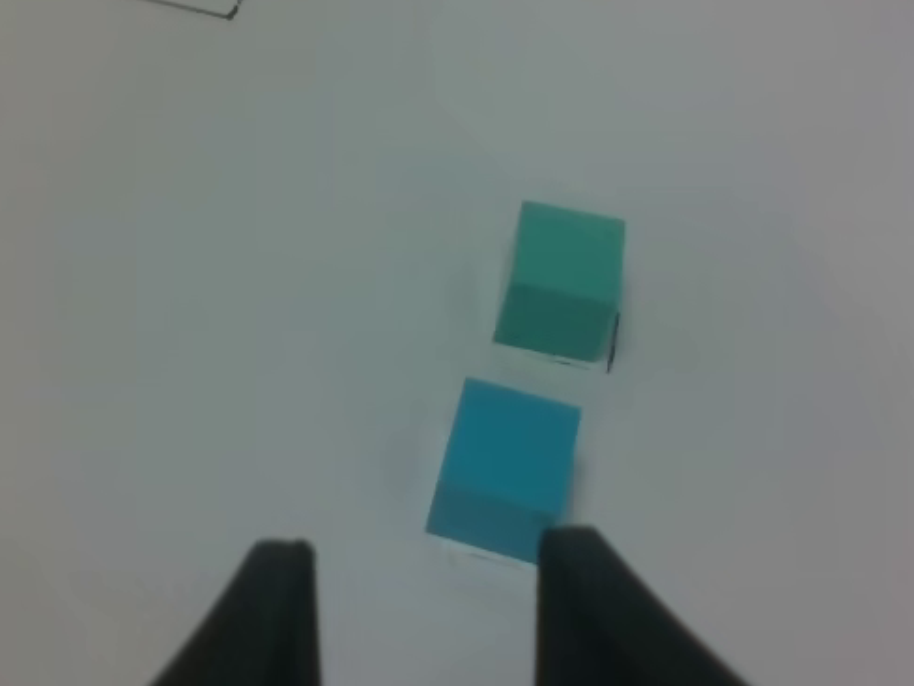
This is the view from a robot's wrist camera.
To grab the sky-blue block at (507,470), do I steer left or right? right
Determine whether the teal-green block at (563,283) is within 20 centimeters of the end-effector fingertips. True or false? False
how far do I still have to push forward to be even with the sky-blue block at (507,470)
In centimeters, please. 20.8
